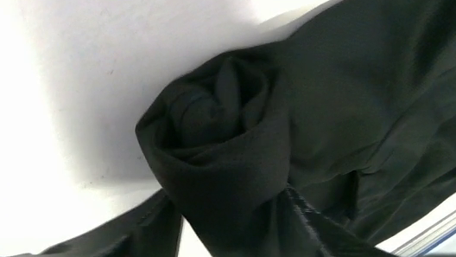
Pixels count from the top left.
1. quick check: the black cloth seen at (386, 106) left or right of the tool tip
a. left
b. right
b
2. How much approach distance remains between the fingertips and the black cloth seen at (386, 106)?
a. 26 mm
b. 135 mm
c. 45 mm
d. 78 mm
c
